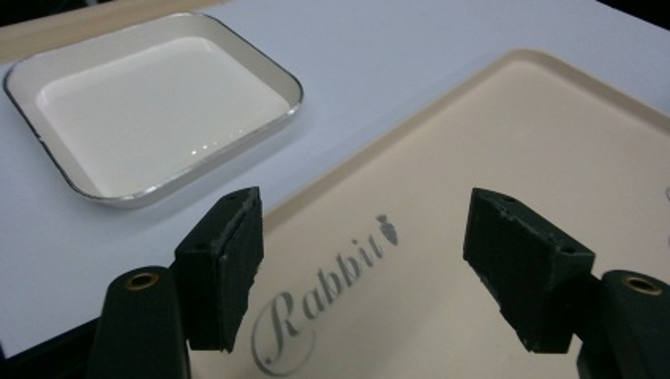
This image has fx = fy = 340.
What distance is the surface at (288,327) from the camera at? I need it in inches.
6.5in from the camera.

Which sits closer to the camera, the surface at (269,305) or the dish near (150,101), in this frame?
The surface at (269,305) sits closer.

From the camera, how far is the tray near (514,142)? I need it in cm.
It's about 26.1cm away.

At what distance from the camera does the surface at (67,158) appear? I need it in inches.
Looks like 8.4in.

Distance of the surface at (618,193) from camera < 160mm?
no

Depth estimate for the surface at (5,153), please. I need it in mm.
Estimated at 212mm.

